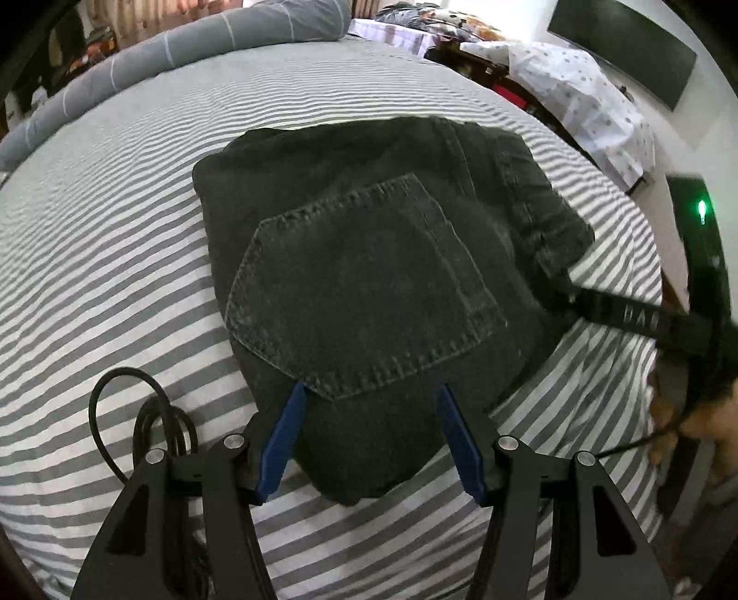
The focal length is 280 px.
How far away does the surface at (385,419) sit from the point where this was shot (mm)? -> 125 millimeters
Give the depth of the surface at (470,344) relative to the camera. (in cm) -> 15.0 centimeters
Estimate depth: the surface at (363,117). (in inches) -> 10.9 inches
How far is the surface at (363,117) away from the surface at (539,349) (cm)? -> 30.5 centimeters
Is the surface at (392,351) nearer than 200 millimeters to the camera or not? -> yes
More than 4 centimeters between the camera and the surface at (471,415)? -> yes
